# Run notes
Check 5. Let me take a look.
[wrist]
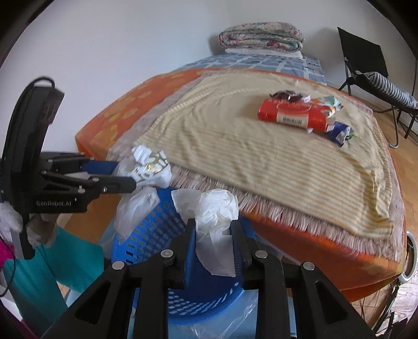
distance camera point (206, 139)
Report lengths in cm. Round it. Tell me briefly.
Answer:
About 28 centimeters from the camera.
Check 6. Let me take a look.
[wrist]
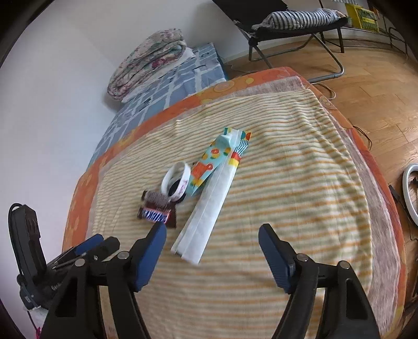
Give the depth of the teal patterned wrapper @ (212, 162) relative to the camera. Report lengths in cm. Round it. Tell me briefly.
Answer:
It's 23 centimeters away.
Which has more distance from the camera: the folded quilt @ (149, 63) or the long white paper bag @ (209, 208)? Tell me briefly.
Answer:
My answer is the folded quilt.
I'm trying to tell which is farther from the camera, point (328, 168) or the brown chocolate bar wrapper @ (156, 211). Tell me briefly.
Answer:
The brown chocolate bar wrapper @ (156, 211) is the farther one.
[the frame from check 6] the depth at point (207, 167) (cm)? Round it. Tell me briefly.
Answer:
Its depth is about 23 centimeters.
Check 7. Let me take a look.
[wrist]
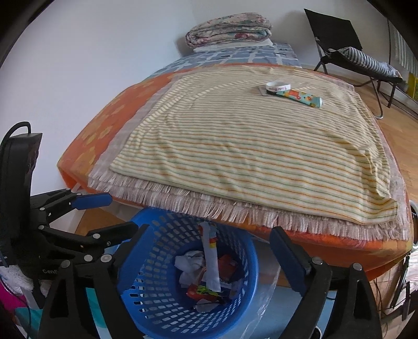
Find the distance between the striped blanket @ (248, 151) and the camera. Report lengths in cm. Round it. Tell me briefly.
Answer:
Somewhere near 22 centimeters.
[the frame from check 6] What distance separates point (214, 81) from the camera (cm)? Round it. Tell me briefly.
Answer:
48 centimeters.
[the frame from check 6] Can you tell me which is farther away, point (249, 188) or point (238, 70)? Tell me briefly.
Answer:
Point (238, 70) is the more distant one.
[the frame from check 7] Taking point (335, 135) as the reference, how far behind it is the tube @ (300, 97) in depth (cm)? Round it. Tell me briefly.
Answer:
Roughly 7 centimeters farther from the camera.
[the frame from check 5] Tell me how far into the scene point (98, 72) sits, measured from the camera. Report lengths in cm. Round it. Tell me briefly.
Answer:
56 centimeters or so.
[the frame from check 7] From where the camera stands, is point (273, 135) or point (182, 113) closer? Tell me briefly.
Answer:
Point (273, 135) is closest.
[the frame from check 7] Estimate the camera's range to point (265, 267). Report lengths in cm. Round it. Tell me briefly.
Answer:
I'd estimate 38 centimeters.
